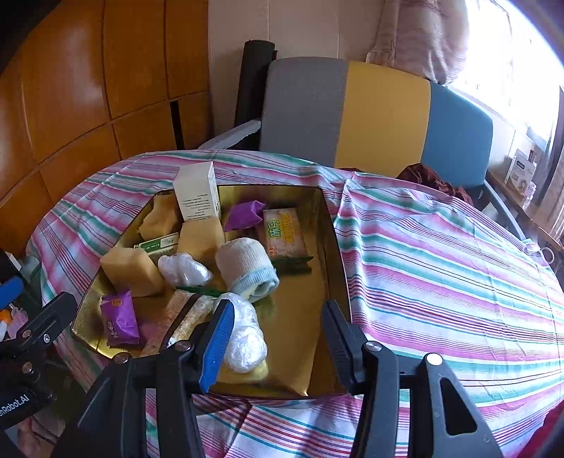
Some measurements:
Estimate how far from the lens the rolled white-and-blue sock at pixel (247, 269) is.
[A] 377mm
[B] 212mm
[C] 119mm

[B] 212mm

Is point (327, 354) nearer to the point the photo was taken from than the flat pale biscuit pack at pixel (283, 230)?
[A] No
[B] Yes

[B] Yes

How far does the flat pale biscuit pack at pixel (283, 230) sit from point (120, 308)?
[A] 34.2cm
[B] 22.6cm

[B] 22.6cm

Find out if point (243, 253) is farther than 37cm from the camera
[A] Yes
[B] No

[B] No

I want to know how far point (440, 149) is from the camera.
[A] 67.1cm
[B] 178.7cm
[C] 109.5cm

[A] 67.1cm

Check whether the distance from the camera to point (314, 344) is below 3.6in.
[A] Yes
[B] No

[B] No

